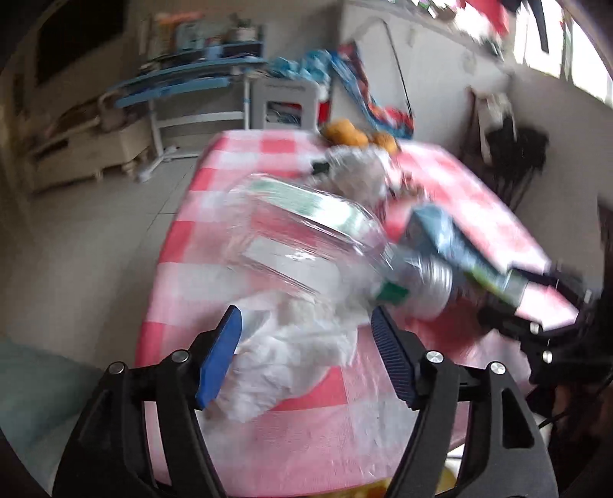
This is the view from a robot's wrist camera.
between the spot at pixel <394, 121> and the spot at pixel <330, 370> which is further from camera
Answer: The spot at pixel <394, 121>.
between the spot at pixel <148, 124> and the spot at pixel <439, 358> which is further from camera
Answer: The spot at pixel <148, 124>.
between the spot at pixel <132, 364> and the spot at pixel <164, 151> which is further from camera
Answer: The spot at pixel <164, 151>.
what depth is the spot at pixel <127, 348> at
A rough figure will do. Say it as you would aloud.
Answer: Four hundred sixty-eight millimetres.
